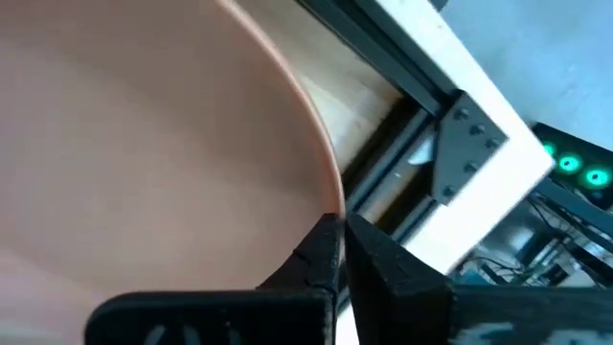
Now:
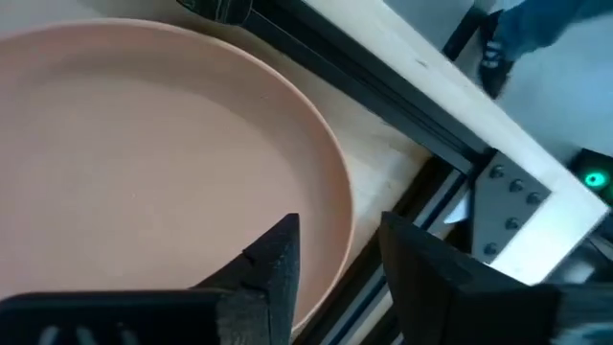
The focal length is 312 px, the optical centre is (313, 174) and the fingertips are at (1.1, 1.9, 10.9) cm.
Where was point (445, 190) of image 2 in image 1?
[412, 130]
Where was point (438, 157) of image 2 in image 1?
[407, 95]
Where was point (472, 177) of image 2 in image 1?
[438, 118]
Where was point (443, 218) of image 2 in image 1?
[408, 158]
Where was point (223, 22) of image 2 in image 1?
out of view
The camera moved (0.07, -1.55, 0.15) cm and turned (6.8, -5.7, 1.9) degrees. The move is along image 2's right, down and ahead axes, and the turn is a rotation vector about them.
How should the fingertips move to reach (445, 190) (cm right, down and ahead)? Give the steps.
In image 1: (412, 130)
Lens distortion: small
Corrected for the turn = (412, 130) rotated by (-6.8, 5.7, -1.9) degrees = (445, 163)
Parallax in y = 163 − 190 = -27 px
Pixels from centre = 163 − 174 = -11 px
Depth = (focal length × move down − pixels from centre × move ahead) / parallax = (312 × (-1.55) − (-11) × 0.15) / (-27) = (-483.6 − (-1.65)) / (-27) = -481.95 / (-27) = 17.8 cm
Right of the camera = (x − centre x) × depth / focal length = (445 − 313) × 17.8 / 312 = 7.5 cm
Down from the camera = (y − centre y) × depth / focal length = (190 − 174) × 17.8 / 312 = 0.9 cm
From the fingertips = (right, down, depth) − fingertips = (7.5, 0.9, 17.8) − (1.1, 1.9, 10.9) = (6.4, -1.0, 6.9) cm
Between the fingers? no
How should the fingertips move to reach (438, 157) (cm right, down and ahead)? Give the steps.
In image 1: (407, 95)
Lens distortion: small
Corrected for the turn = (407, 95) rotated by (-6.8, 5.7, -1.9) degrees = (437, 128)
Parallax in y = 128 − 157 = -29 px
Pixels from centre = 128 − 174 = -46 px
Depth = (focal length × move down − pixels from centre × move ahead) / parallax = (312 × (-1.55) − (-46) × 0.15) / (-29) = (-483.6 − (-6.9)) / (-29) = -476.7 / (-29) = 16.4 cm
Right of the camera = (x − centre x) × depth / focal length = (438 − 313) × 16.4 / 312 = 6.6 cm
Down from the camera = (y − centre y) × depth / focal length = (157 − 174) × 16.4 / 312 = -0.9 cm
From the fingertips = (right, down, depth) − fingertips = (6.6, -0.9, 16.4) − (1.1, 1.9, 10.9) = (5.5, -2.8, 5.5) cm
Between the fingers? no
